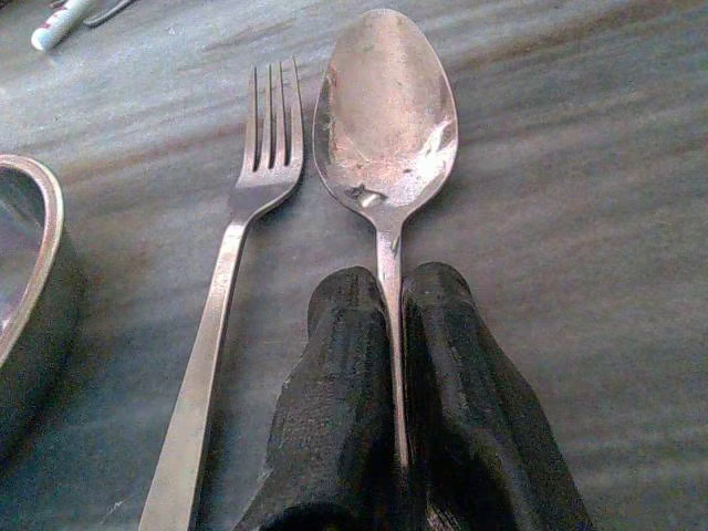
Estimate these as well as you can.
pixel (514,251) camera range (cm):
9.7
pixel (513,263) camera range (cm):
9.5
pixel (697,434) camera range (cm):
6.9
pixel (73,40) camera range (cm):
27.8
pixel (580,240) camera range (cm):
9.4
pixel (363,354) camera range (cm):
6.9
